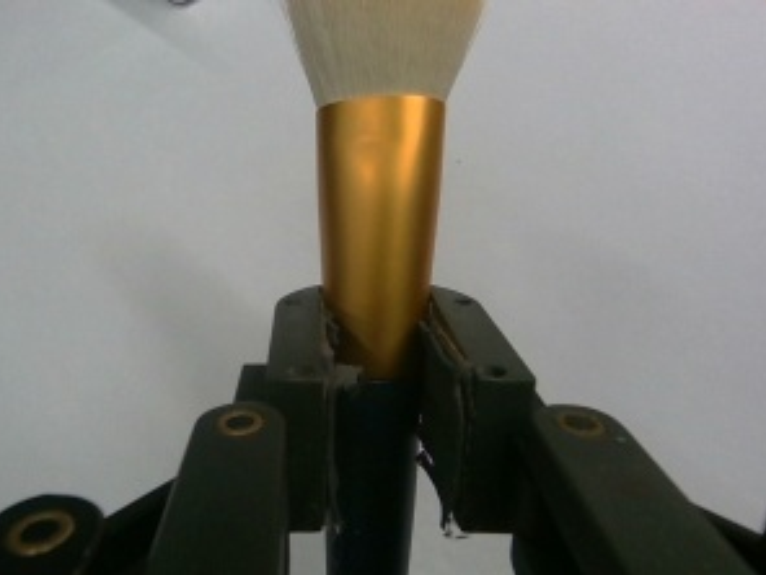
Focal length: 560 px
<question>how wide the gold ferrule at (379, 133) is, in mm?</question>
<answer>16 millimetres</answer>
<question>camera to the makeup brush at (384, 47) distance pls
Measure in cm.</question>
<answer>7.5 centimetres</answer>
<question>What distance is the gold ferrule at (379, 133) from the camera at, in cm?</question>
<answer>7.8 centimetres</answer>
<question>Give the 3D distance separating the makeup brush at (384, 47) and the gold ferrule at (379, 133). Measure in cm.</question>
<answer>1.1 centimetres</answer>
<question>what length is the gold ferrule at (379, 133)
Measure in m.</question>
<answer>0.040 metres</answer>
